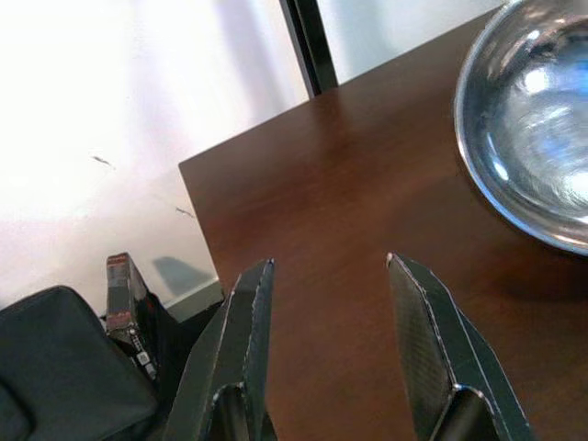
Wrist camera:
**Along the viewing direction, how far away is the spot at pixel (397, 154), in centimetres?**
40.9

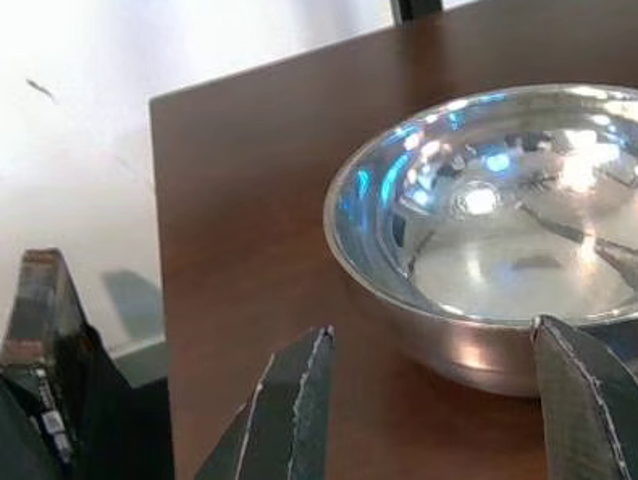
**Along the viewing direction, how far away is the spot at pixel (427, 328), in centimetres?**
22.3

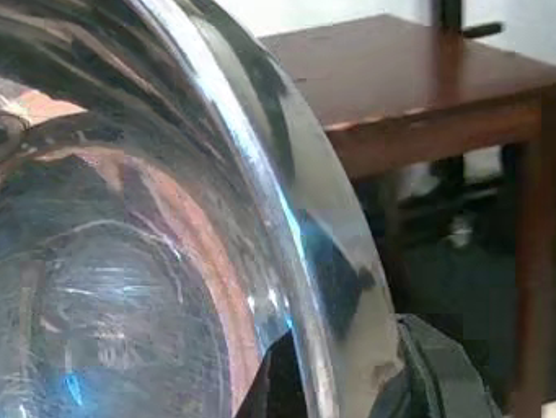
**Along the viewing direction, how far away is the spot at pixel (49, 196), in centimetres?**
13.8

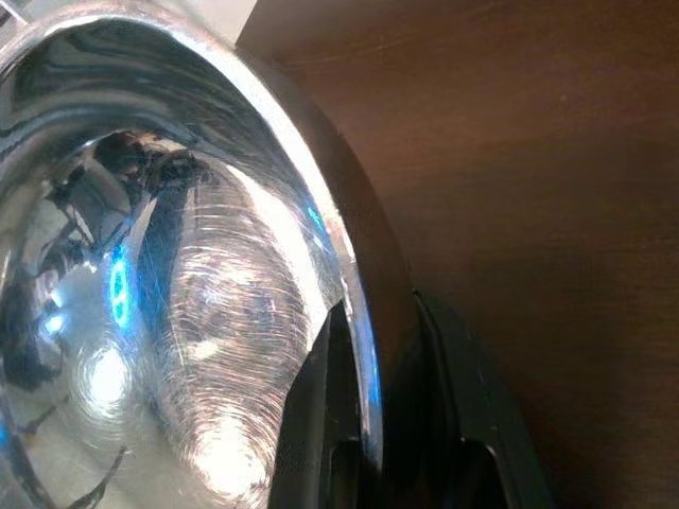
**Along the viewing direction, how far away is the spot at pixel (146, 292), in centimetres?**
15.6

